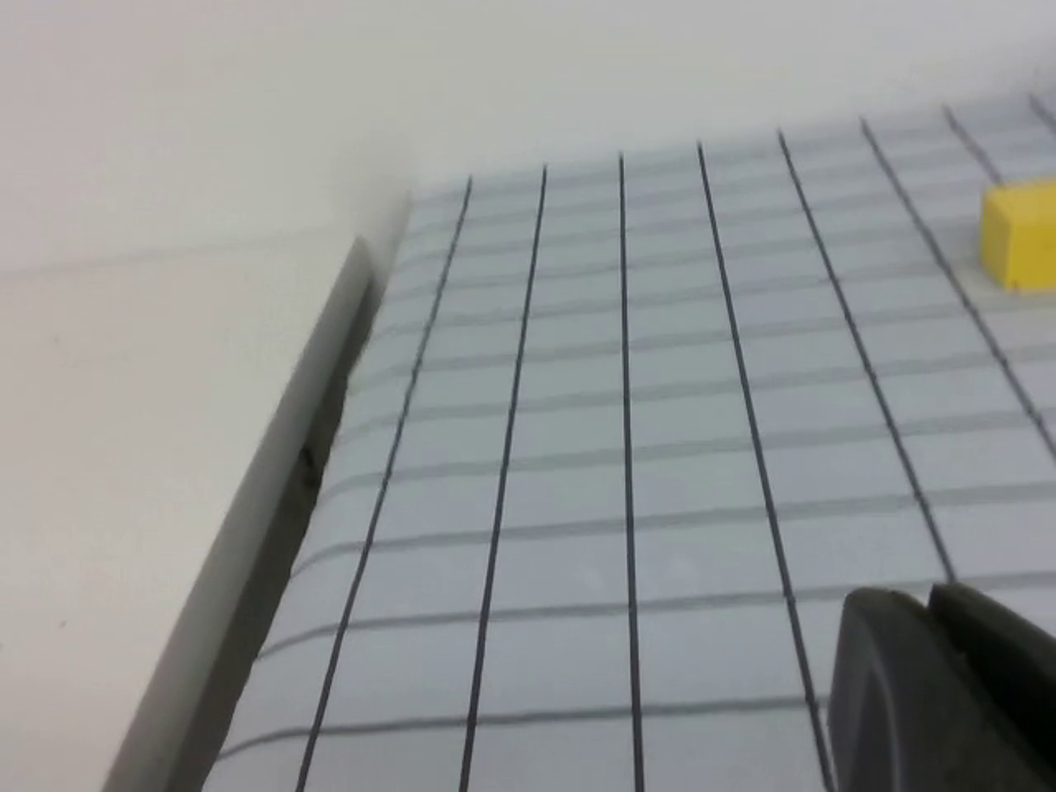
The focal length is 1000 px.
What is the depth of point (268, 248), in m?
0.695
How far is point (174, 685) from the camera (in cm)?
37.9
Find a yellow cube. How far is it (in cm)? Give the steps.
Position in the image: (1023, 235)
Endpoints: (1017, 182), (1017, 291)
Size in the image = 291 - 182 = 109 px
True size ≈ 5.1 cm
Distance = focal length * true size / size in the image = 1000 * 5.1 / 109 = 46.8 cm
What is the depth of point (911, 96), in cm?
63.3
